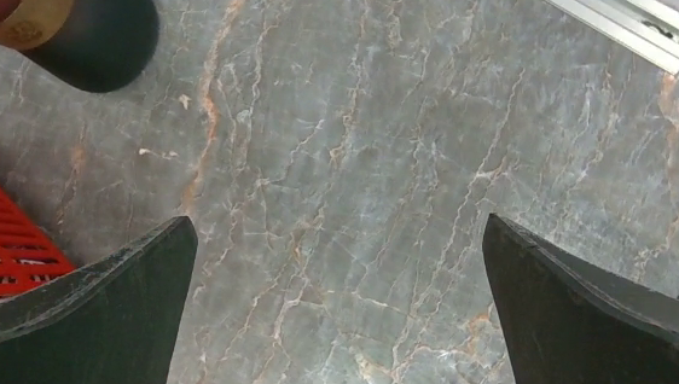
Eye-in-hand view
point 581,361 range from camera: 9 centimetres
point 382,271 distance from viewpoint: 32 centimetres
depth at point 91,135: 39 centimetres
